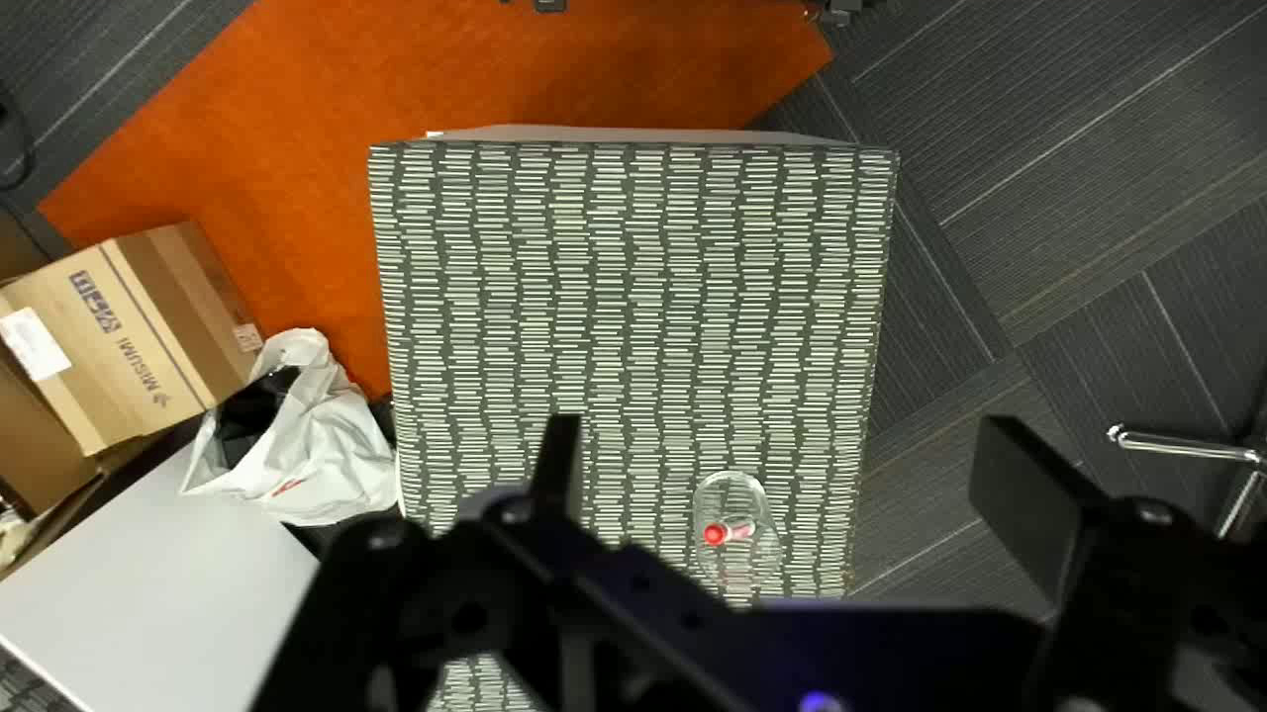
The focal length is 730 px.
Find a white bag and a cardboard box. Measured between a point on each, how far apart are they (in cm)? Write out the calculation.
White bag: pixel (314, 471), depth: about 120.5 cm
Cardboard box: pixel (130, 334), depth: about 109.0 cm
Difference across the image: about 31.6 cm
Depth difference = 120.5 - 109.0 = 11.5 cm
Straight-line distance = sqrt(difference across the image^2 + depth difference^2) = sqrt(31.6^2 + 11.5^2) = 33.6 cm
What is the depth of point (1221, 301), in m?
1.27
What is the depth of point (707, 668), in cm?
7.5
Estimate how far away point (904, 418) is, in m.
1.36
